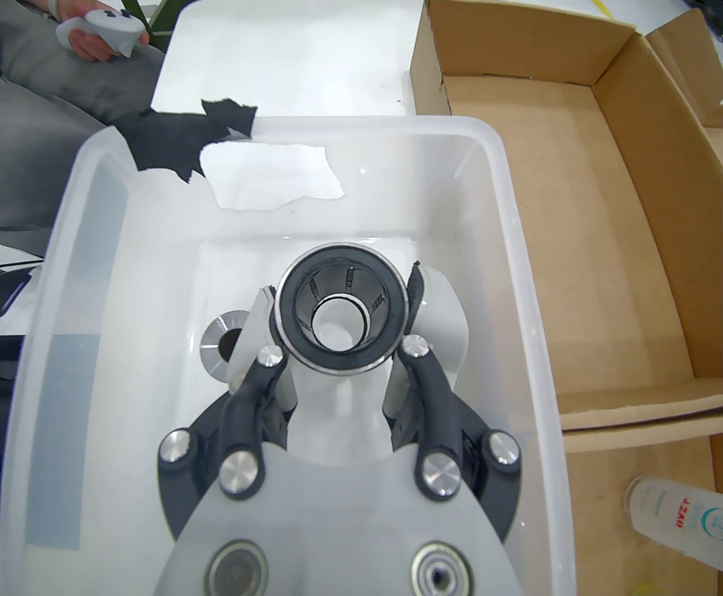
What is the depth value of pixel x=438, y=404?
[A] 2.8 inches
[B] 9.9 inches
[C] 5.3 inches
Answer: A
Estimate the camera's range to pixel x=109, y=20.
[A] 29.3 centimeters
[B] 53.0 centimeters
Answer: A
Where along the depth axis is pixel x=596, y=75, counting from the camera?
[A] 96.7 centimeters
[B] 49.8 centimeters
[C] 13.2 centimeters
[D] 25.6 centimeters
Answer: D
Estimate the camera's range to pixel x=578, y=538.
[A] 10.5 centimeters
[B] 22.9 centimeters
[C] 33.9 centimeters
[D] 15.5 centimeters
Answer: D
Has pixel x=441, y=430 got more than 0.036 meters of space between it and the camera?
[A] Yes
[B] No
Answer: A
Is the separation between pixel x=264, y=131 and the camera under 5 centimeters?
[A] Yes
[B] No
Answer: B
